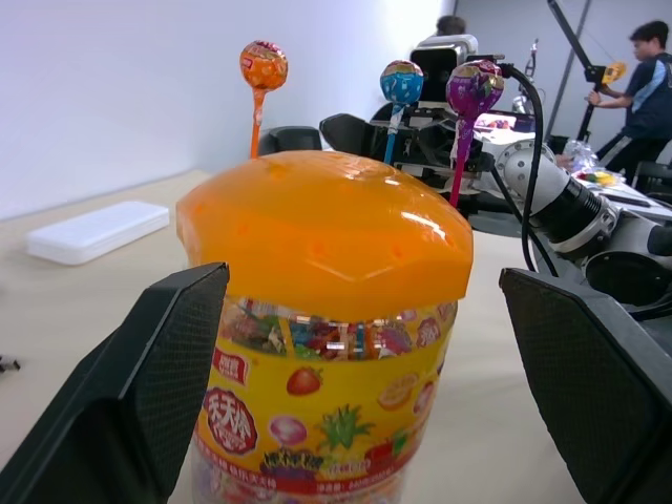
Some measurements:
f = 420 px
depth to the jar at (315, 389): 0.16 metres
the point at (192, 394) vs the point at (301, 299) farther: the point at (301, 299)
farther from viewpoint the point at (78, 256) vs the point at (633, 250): the point at (78, 256)
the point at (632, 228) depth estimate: 0.36 metres
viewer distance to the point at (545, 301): 0.08 metres
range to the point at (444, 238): 0.16 metres
